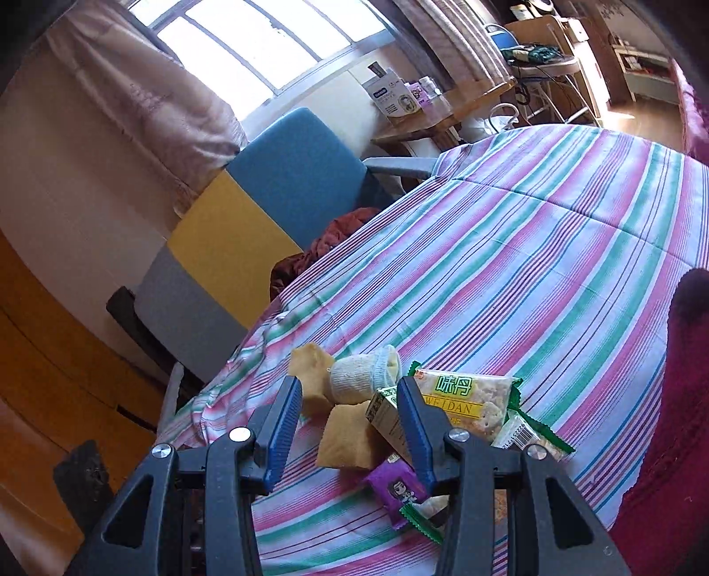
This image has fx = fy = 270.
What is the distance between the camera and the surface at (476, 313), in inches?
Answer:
Roughly 10.1 inches from the viewpoint.
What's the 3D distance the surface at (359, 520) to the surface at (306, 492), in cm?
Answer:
About 7.8 centimetres apart.
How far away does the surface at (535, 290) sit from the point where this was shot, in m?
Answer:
About 0.220 metres.
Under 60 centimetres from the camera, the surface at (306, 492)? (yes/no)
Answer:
yes
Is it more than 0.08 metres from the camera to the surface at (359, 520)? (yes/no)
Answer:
yes
